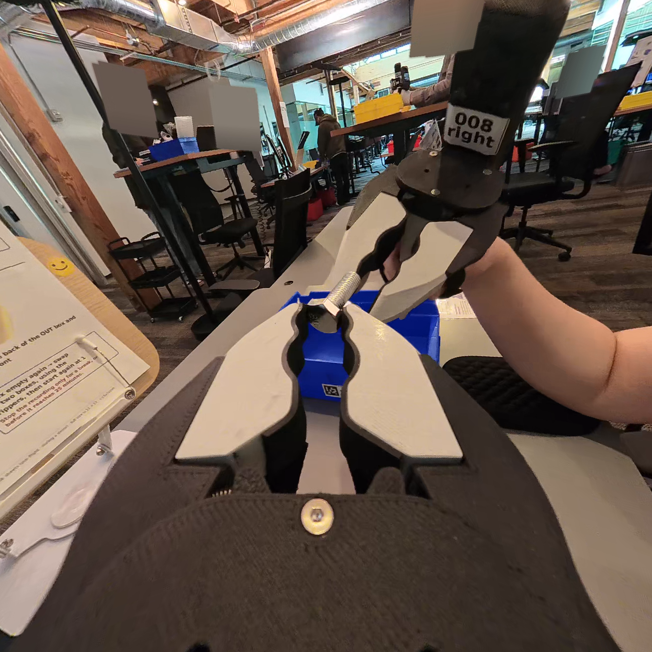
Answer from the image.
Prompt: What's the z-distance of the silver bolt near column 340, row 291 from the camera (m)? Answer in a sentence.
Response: The camera sees the silver bolt near column 340, row 291 at a depth of 0.14 m.

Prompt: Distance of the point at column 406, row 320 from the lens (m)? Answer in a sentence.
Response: From the lens, the point at column 406, row 320 is about 0.54 m away.

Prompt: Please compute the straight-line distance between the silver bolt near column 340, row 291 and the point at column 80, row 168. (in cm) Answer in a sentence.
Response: The direct distance between the silver bolt near column 340, row 291 and the point at column 80, row 168 works out to 564 cm.

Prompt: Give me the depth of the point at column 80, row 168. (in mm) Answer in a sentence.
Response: The camera is separated from the point at column 80, row 168 by 3923 mm.

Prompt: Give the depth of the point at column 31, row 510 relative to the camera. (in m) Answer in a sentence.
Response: In camera coordinates, the point at column 31, row 510 has a depth of 0.39 m.

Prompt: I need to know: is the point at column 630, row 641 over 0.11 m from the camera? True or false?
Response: true

